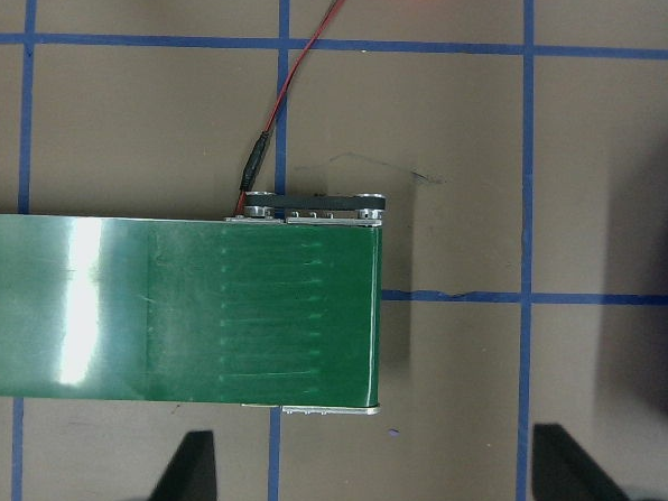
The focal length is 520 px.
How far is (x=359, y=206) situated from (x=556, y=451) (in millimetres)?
308

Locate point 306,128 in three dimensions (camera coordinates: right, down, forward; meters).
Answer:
(-0.026, -0.115, 0.488)

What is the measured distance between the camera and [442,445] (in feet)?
1.629

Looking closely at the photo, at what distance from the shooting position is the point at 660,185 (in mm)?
496

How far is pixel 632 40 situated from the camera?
49.3 centimetres

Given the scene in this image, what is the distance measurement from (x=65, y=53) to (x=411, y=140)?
335mm

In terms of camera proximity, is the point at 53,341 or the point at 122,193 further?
the point at 122,193

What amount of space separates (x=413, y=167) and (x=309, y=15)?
17.3cm

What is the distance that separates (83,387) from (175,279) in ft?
0.381

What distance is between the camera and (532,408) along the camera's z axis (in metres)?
0.498

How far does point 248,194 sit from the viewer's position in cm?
44.4

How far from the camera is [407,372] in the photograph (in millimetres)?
495

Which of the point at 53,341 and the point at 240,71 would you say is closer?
the point at 53,341

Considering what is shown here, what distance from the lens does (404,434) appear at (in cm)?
49.5

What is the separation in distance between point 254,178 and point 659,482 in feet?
1.601

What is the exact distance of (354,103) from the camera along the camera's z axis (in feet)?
1.603

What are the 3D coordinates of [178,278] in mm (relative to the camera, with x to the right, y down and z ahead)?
(-127, 23, 425)

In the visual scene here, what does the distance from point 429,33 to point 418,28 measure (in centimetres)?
1.1

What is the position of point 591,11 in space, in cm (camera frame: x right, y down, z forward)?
(24.6, -22.8, 49.2)

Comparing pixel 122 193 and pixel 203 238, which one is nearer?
pixel 203 238

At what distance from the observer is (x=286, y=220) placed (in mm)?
423
